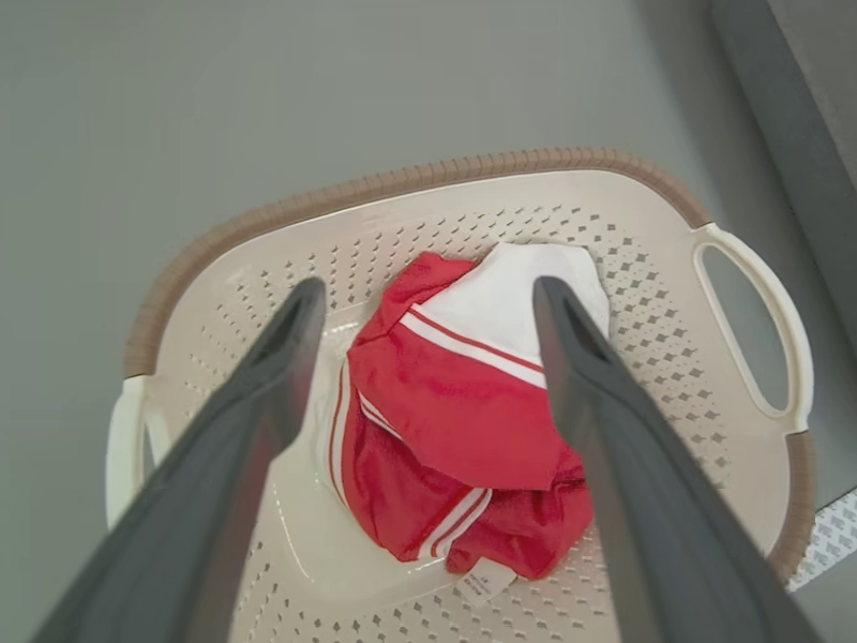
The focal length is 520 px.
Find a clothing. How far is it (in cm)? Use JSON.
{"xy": [456, 469], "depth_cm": 28.8}
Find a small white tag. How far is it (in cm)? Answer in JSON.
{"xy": [490, 577], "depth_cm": 30.5}
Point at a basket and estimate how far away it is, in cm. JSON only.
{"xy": [328, 591], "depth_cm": 30.3}
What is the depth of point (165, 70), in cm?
38.6
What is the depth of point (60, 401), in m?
0.311
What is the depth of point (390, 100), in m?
0.428
